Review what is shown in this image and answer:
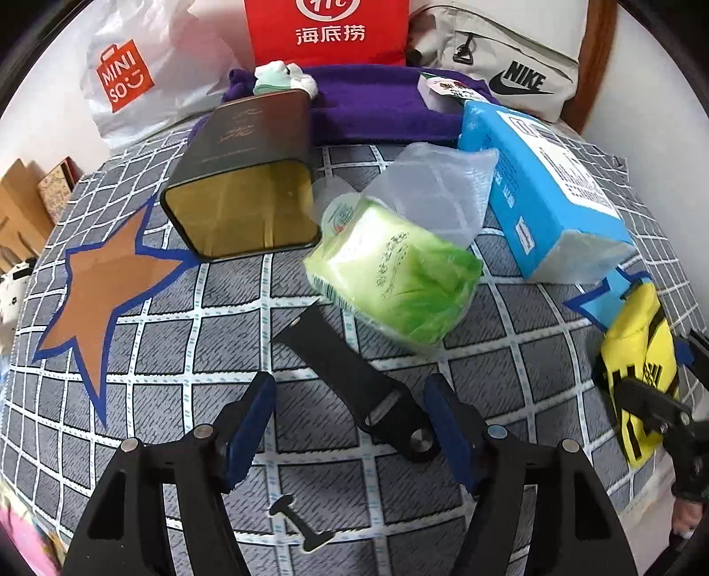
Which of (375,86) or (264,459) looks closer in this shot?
(264,459)

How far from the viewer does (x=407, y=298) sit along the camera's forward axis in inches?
4.59

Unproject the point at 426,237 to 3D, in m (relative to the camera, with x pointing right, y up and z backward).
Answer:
(0.037, 0.035, -0.127)

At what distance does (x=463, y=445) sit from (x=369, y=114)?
23.3cm

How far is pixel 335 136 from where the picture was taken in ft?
0.661

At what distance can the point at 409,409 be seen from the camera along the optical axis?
4.52 inches

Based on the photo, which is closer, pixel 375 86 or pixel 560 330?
pixel 560 330

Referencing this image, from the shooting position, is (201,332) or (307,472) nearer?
(307,472)

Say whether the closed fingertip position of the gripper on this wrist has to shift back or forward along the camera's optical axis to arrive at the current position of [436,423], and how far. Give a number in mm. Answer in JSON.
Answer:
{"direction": "back", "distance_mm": 35}

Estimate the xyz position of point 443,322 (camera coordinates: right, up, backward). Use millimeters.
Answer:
(41, -6, -115)

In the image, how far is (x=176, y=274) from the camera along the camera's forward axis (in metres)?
0.148

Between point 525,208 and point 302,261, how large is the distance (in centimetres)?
13.8

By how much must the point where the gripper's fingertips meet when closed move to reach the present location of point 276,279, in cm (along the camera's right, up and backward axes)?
(-4.0, 5.1, -1.5)

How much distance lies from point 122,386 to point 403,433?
0.157 metres

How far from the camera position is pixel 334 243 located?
124 mm

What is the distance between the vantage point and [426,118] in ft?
0.610

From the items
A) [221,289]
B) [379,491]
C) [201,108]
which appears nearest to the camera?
[379,491]

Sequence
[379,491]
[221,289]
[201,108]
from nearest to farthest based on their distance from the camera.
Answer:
[379,491], [221,289], [201,108]

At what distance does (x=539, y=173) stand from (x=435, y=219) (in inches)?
3.04

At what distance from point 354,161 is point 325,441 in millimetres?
197

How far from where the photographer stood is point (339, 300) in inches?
4.91

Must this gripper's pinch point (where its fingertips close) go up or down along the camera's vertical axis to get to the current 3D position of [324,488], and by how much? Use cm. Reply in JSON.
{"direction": "down", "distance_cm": 4.3}

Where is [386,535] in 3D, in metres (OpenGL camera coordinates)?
(0.016, -0.100, -0.088)

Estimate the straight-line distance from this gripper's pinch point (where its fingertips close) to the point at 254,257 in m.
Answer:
0.090

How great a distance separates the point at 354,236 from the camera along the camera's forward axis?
12.7 cm

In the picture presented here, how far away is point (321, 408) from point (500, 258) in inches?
5.51

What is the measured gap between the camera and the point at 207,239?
13.8cm
